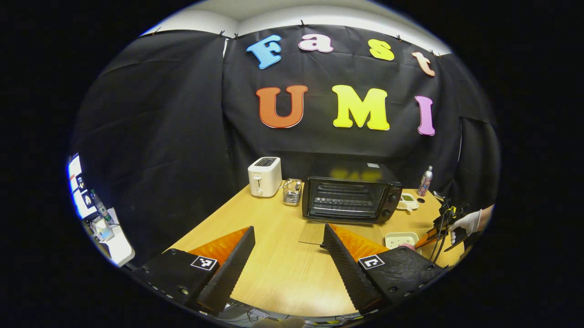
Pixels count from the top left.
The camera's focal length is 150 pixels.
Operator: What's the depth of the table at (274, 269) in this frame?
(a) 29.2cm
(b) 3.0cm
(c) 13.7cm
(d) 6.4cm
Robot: (a)
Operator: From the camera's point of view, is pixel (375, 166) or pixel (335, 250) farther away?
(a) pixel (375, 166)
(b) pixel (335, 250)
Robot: (a)
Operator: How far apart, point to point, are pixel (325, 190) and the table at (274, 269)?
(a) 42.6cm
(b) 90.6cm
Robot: (a)
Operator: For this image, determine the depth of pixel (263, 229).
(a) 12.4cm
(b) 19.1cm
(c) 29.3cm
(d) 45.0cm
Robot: (d)
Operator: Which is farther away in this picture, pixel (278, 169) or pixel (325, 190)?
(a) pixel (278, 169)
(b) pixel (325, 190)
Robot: (a)
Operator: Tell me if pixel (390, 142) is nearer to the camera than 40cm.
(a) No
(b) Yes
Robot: (a)
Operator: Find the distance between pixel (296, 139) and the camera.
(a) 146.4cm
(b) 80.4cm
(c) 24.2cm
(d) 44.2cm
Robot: (b)
